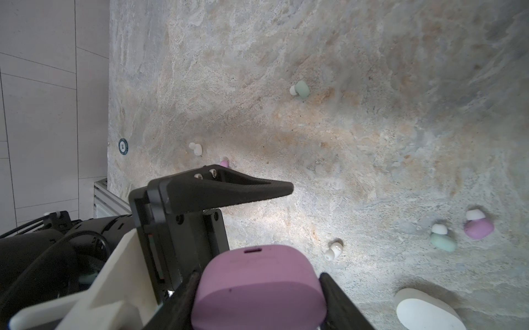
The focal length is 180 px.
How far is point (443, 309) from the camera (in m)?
0.196
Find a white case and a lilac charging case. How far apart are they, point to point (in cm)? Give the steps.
White case: at (426, 311), depth ≈ 20.1 cm
Lilac charging case: at (258, 274), depth ≈ 7.8 cm
Difference in the image plane ≈ 21.0 cm
Depth difference = 20.1 − 7.8 = 12.3 cm
Distance = √(difference in the image plane² + depth difference²) = √(21.0² + 12.3²) = 24.3 cm
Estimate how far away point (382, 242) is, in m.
0.235
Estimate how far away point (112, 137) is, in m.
0.515
